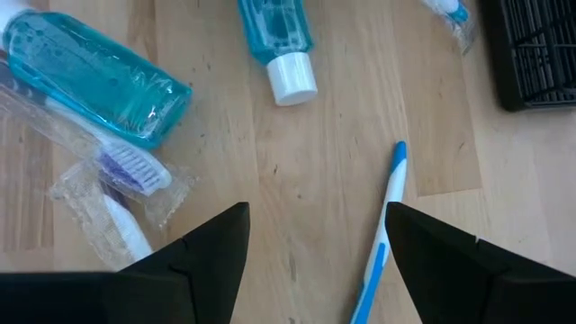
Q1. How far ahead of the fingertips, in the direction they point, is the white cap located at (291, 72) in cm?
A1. 5.1

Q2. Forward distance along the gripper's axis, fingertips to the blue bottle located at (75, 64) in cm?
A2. 3.2

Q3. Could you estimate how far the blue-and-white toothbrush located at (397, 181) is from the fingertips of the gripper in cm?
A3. 7.3

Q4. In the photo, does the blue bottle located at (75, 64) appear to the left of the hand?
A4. yes

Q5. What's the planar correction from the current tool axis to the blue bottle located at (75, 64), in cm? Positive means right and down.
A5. [-10.1, -5.2]

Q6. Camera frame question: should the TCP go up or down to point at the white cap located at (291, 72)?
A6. up

